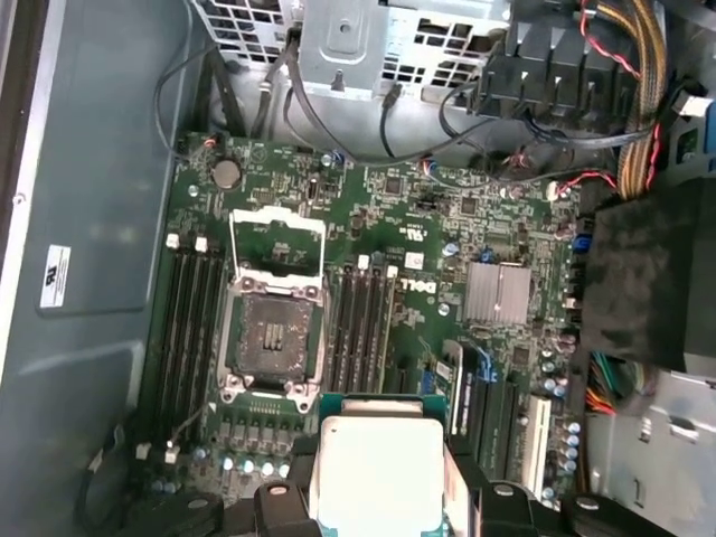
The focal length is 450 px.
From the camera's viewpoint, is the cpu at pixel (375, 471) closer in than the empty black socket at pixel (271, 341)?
Yep.

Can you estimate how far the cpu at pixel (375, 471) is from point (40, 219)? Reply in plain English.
They're about 7.2 inches apart.

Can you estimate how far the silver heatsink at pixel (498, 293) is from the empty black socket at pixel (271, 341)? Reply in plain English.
Approximately 6.6 inches.

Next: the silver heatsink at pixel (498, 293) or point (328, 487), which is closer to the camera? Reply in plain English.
Point (328, 487) is closer.

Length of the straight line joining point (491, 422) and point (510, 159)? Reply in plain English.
It comes to 7.6 inches.

